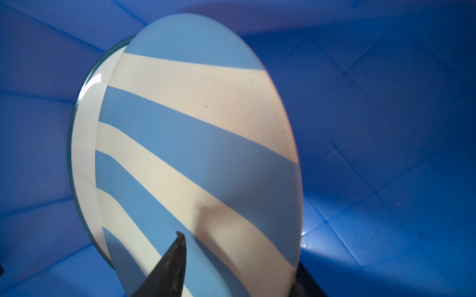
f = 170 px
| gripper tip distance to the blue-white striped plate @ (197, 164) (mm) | 45 |
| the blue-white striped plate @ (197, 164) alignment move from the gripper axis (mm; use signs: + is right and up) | -16, 38 |
